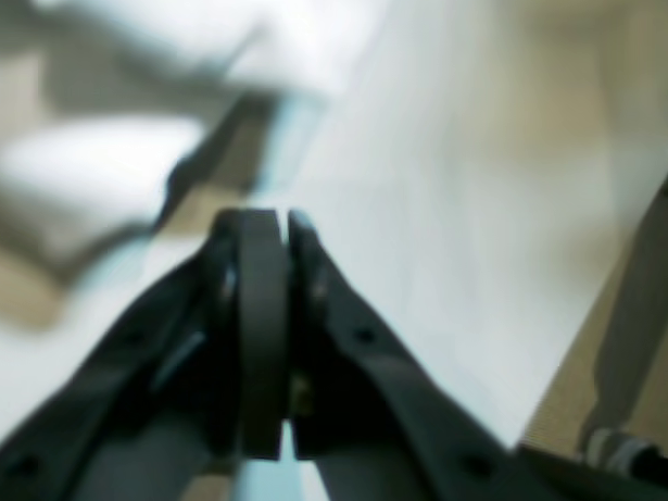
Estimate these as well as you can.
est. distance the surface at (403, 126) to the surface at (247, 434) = 76 mm
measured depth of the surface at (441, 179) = 141 mm
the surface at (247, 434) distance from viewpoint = 99 mm
